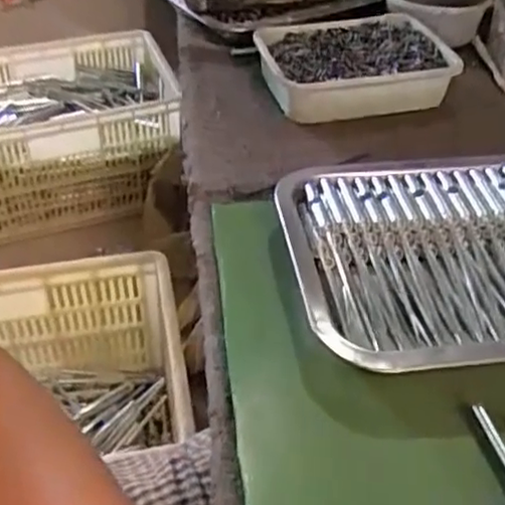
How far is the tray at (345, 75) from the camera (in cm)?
65.6
